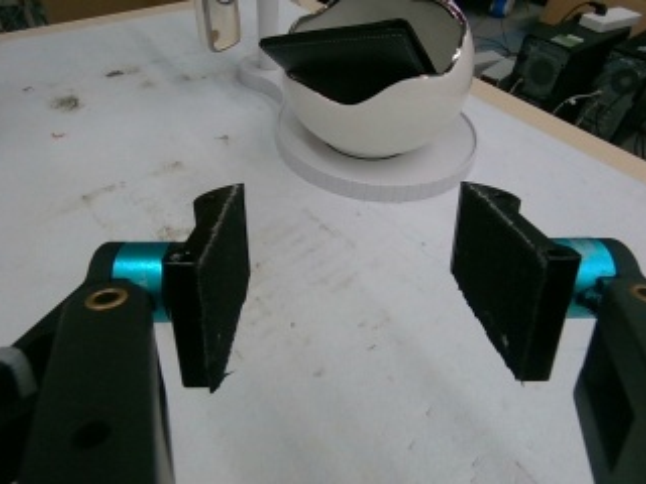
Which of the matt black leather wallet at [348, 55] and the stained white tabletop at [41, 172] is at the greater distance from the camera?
the stained white tabletop

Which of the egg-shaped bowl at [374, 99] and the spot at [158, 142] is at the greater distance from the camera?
the spot at [158, 142]

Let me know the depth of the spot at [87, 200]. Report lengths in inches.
roughly 12.0 inches

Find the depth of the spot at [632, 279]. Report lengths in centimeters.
roughly 7.7 centimeters

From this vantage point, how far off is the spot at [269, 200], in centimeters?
roughly 31.4 centimeters

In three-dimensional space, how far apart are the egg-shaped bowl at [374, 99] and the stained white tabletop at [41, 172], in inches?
roughly 9.9 inches

